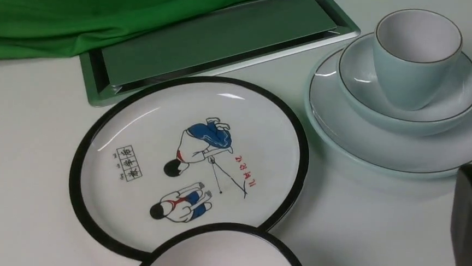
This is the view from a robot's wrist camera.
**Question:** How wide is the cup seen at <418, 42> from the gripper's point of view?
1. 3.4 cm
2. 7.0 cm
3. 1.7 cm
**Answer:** 2.

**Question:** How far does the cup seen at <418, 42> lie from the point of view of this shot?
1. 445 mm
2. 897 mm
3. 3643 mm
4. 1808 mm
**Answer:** 1.

